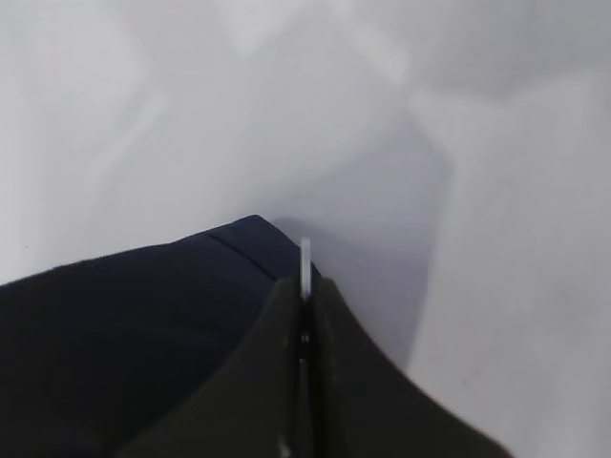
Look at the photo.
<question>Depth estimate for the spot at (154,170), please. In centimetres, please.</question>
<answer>35.0</answer>
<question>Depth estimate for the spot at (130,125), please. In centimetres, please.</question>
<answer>36.4</answer>
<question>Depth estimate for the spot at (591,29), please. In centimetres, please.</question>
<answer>25.0</answer>
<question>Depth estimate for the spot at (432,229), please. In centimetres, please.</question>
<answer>26.8</answer>
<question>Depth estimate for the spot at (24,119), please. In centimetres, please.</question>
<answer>40.5</answer>
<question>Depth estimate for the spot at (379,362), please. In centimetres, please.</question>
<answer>8.1</answer>
